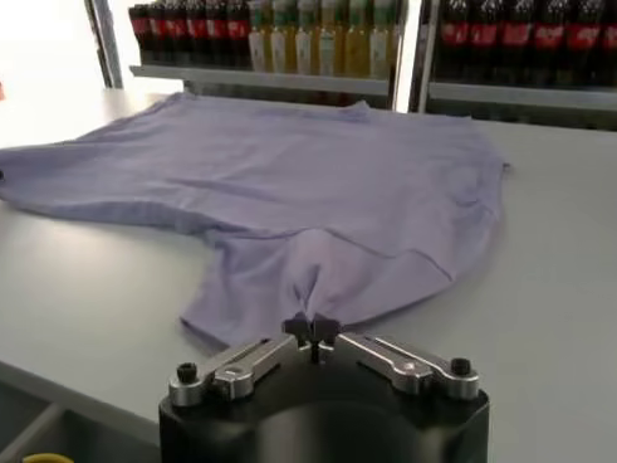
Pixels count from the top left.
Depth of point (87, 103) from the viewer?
Around 75.2 centimeters.

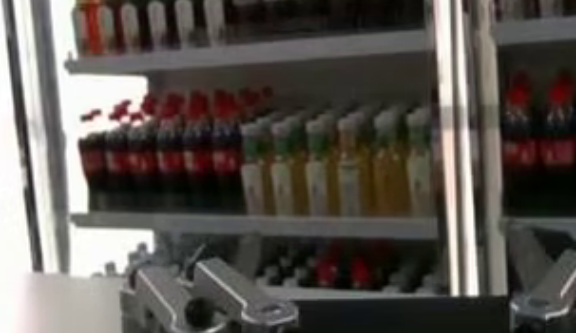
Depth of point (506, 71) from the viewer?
Around 135.9 centimeters.

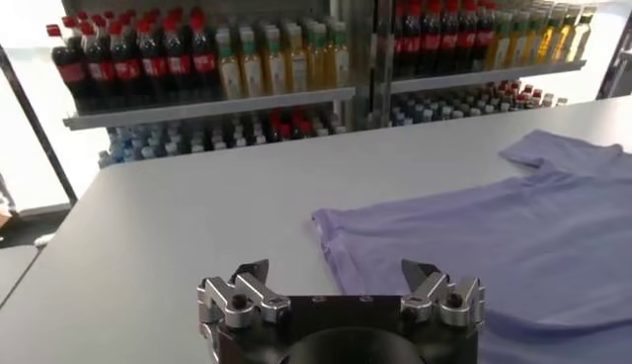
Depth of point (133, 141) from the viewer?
Around 112.9 centimeters.

